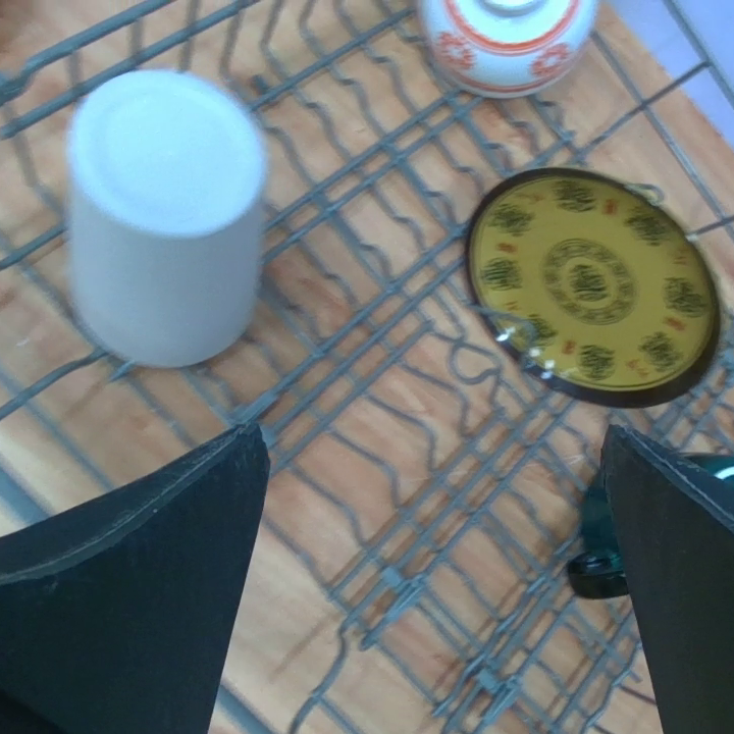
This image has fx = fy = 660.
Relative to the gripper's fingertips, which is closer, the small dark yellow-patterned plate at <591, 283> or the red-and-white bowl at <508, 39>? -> The small dark yellow-patterned plate.
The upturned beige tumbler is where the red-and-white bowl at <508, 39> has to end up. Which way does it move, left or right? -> Left.
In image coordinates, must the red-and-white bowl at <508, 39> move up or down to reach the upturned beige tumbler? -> Down.
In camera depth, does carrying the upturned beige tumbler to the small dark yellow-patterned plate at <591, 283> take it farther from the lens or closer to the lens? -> Farther.
